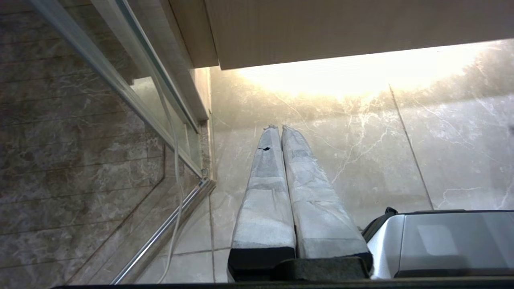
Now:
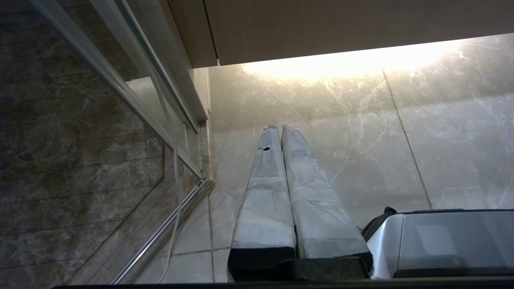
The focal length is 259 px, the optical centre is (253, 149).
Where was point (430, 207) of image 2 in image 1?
[431, 207]
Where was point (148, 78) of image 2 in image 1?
[149, 77]
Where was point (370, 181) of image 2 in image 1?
[371, 182]
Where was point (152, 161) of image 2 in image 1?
[153, 161]
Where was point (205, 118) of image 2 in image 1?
[206, 118]
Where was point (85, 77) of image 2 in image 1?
[86, 77]
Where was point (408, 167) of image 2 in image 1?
[410, 168]
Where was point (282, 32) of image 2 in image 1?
[284, 32]
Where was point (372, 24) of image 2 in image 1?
[374, 24]
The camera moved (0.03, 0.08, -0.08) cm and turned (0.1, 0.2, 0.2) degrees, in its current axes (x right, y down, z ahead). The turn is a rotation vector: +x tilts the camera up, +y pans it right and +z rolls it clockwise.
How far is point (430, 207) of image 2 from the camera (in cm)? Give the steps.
Same point in image 1: (431, 207)
Lens distortion: small
Without the rotation = (431, 207) rotated by (-0.1, -0.2, -0.2) degrees = (430, 207)
Shift in x = 430 - 430 = 0 px, too small to triangulate
Depth ~ 67.4 cm
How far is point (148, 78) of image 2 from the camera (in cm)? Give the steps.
Same point in image 1: (149, 77)
Lens distortion: small
Without the rotation = (149, 77) rotated by (-0.1, -0.2, -0.2) degrees = (148, 78)
Shift in x = 148 - 148 = 0 px, too small to triangulate
Depth ~ 39.5 cm
